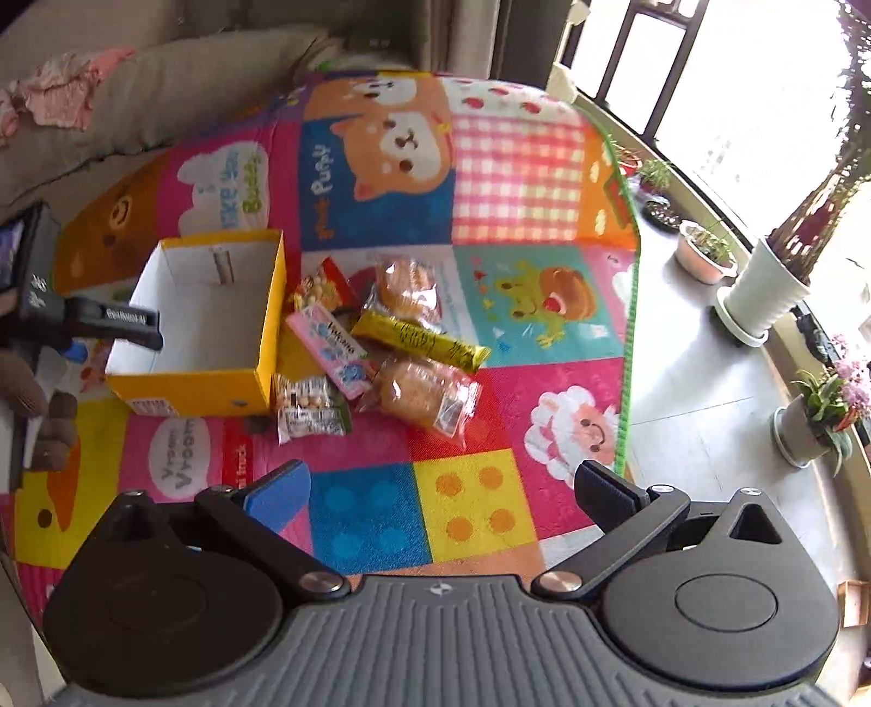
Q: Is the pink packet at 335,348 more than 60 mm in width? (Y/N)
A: N
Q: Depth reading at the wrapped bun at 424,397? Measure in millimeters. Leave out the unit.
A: 365
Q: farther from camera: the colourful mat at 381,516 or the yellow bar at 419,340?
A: yellow bar
